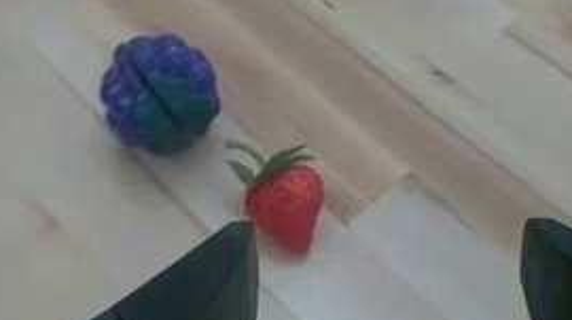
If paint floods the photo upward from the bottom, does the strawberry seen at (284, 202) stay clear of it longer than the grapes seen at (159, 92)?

No.

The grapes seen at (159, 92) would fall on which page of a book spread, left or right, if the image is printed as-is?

Left.

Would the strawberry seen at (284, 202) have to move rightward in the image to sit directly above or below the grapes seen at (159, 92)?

No.

